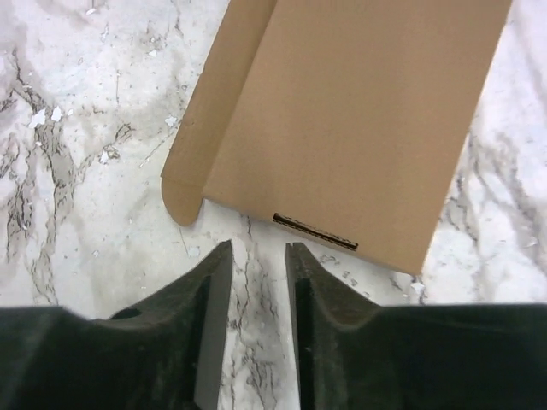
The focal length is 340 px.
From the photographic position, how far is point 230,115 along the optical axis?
0.688 feet

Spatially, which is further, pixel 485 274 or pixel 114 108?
pixel 485 274

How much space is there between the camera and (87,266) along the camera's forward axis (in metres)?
0.20

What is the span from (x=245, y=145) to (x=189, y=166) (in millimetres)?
43

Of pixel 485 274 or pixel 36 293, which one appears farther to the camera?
pixel 485 274

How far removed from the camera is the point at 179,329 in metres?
0.06

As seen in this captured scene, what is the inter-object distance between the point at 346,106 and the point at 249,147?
5.9 cm

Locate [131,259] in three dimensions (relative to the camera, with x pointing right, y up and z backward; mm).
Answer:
(-88, -32, -205)

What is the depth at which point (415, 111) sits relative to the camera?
191 mm

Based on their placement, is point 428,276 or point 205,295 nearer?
point 205,295

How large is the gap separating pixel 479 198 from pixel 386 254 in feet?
0.31

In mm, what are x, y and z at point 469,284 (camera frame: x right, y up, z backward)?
(133, -53, -228)

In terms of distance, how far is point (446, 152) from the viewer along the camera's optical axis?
0.631 ft

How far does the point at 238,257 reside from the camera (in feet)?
0.69

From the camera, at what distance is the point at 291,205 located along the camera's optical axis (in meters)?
0.18

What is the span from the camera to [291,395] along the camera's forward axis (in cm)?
21.4

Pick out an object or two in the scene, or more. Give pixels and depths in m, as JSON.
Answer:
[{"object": "round-cornered lip", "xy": [181, 201], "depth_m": 0.206}]

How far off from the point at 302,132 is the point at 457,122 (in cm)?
9.2
